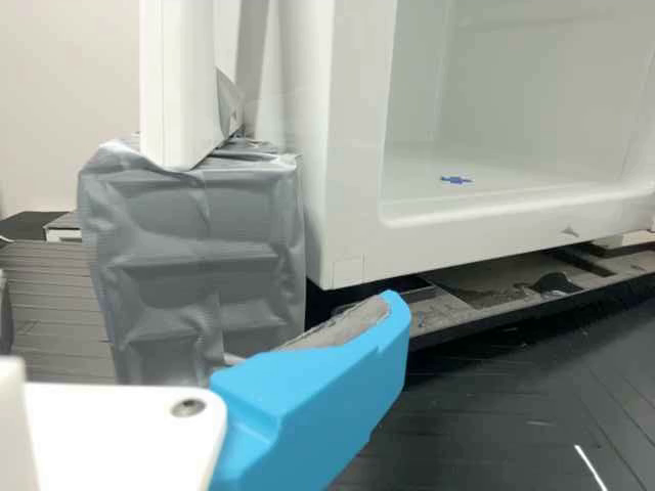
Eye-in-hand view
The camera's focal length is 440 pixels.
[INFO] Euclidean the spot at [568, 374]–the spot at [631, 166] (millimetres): 194
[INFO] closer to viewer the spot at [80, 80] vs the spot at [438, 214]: spot at [438, 214]
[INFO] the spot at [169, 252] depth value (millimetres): 194
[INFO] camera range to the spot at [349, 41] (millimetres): 204
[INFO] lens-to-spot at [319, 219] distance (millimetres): 230
